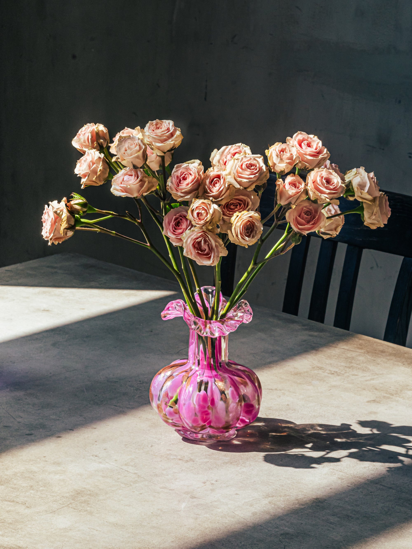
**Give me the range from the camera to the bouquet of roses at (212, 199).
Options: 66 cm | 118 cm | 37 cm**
118 cm

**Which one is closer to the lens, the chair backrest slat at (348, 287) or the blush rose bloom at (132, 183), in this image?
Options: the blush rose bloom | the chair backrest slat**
the blush rose bloom

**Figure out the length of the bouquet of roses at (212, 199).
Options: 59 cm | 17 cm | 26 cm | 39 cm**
39 cm

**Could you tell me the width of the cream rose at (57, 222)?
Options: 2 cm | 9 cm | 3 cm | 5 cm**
5 cm

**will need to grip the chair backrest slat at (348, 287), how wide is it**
3 cm

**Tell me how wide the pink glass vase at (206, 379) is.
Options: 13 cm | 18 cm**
13 cm

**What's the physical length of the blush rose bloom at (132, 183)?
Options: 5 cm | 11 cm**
5 cm

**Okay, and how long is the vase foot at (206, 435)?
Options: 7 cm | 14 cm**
7 cm

